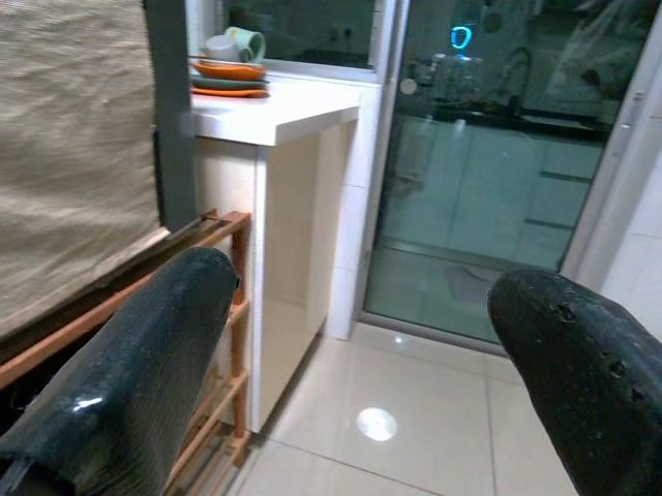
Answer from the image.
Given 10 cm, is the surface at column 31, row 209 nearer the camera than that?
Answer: nope
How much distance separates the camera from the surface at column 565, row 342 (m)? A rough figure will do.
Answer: 0.07 m
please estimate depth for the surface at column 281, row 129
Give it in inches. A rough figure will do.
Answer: 27 in
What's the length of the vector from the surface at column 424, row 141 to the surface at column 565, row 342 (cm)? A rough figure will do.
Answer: 118 cm
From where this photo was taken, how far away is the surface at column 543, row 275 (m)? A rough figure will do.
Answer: 0.09 m
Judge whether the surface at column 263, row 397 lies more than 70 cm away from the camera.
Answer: yep
